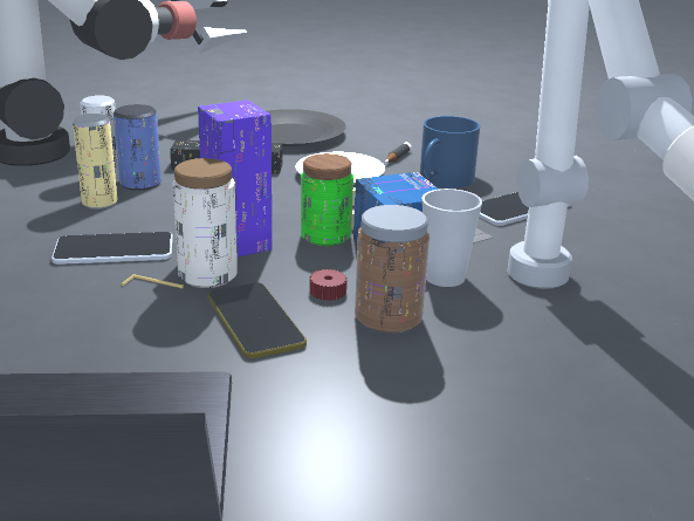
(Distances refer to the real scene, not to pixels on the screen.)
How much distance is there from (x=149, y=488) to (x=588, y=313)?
0.602m

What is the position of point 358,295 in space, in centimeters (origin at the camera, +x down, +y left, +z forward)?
(4.0, -1.3, 95.4)

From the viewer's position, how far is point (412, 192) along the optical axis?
3.596 ft

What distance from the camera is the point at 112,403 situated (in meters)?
0.799

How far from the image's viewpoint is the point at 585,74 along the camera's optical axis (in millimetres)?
2025

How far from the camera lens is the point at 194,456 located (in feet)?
1.812

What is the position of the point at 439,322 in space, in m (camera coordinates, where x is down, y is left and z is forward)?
(0.071, -0.106, 0.981)

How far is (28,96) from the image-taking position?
1355mm

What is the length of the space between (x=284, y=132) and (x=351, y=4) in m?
1.386

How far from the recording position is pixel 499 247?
1165mm

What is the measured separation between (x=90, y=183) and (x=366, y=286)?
0.508 m

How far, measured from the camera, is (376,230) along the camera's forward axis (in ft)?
2.963

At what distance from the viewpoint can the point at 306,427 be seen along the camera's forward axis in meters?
0.797

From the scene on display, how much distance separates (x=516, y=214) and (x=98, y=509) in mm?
798

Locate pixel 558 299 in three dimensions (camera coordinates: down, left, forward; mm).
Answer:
(47, -255, 1041)

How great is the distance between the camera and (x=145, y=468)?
567 mm

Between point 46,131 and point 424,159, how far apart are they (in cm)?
63.4
